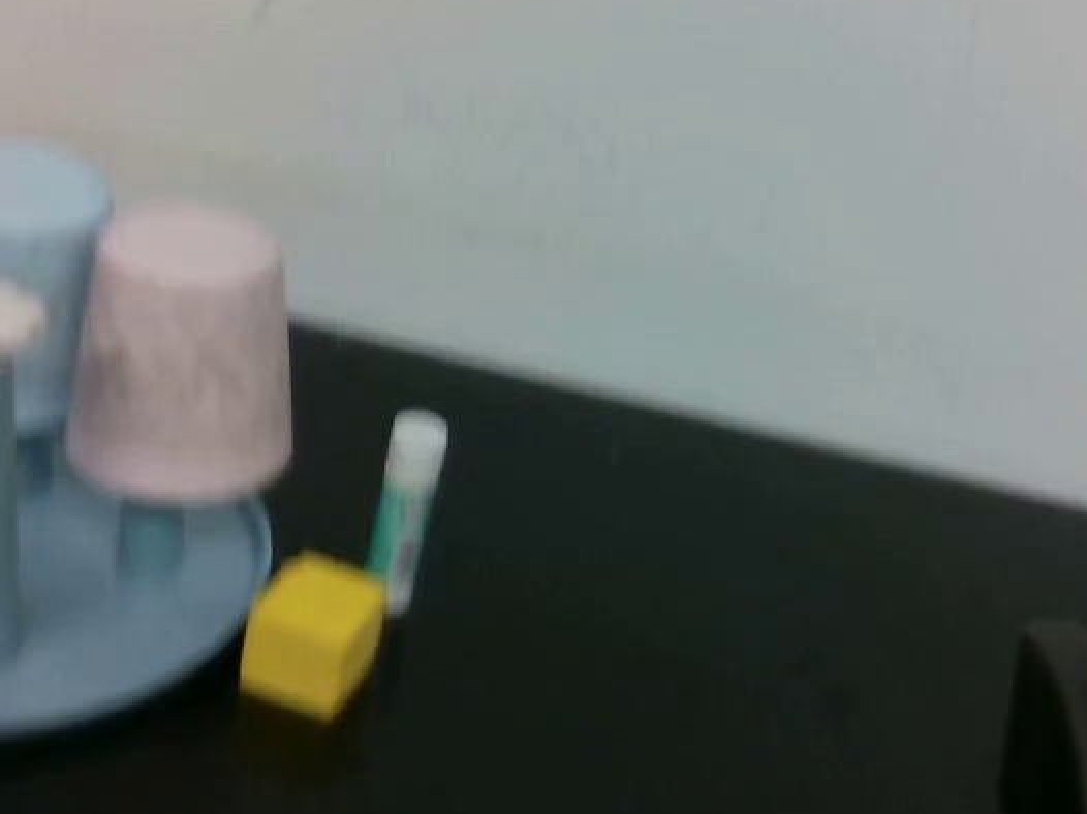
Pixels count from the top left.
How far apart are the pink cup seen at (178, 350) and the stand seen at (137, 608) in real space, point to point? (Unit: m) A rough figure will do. roughly 0.09 m
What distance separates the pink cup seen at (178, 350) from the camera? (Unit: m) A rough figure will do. 0.36 m from the camera.
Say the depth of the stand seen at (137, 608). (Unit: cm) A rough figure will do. The depth is 39 cm.
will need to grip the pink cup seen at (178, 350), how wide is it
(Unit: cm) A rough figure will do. It's about 6 cm across.
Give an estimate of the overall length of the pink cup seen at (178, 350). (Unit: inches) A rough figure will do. Estimated 4 in.
